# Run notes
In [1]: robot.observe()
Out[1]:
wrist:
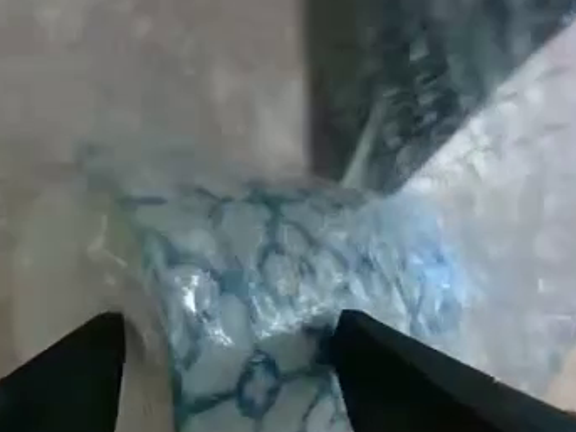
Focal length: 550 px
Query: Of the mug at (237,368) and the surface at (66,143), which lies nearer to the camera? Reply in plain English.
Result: The mug at (237,368) is closer.
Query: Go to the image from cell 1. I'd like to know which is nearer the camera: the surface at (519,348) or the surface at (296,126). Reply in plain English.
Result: The surface at (296,126), it seems.
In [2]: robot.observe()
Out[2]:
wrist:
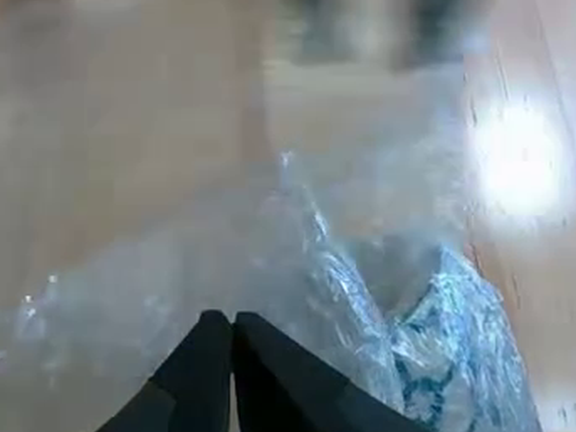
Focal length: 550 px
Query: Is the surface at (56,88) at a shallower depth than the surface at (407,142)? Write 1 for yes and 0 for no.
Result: 1
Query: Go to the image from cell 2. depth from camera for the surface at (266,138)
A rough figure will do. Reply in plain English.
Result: It's about 23 centimetres away.
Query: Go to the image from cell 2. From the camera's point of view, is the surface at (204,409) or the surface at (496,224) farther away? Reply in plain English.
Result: The surface at (496,224) is more distant.
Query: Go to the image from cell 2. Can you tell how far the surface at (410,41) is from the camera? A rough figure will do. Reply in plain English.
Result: Maybe 29 centimetres.
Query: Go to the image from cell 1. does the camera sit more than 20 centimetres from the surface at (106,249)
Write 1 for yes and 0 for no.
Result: 0
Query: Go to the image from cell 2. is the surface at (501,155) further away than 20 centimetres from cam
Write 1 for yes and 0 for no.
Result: 1
